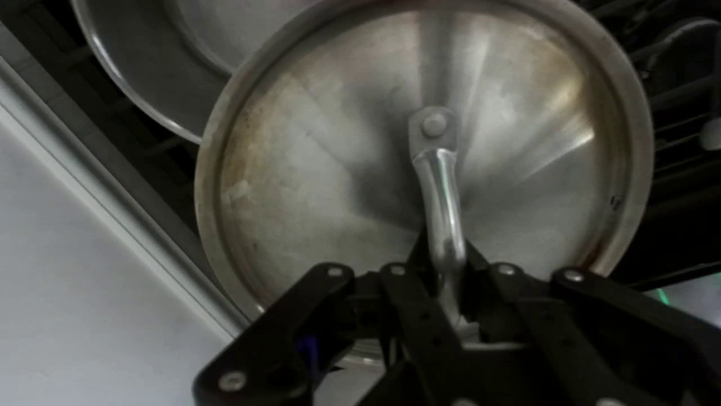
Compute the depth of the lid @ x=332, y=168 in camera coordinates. It's 163 mm away.
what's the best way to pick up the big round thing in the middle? close the gripper around the handle in the center and lift it straight up.
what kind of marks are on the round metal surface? brownish stains and smudges
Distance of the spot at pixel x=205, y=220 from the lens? Depth: 166 mm.
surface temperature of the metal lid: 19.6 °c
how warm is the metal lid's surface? 19.6 °c
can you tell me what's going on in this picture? a black gripper is reaching over the handle of a round, stained metal lid, with another metal dish beside it on a dark rack.
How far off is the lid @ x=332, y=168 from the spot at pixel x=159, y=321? The distance is about 460 mm.
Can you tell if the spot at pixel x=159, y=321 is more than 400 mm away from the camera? Yes.
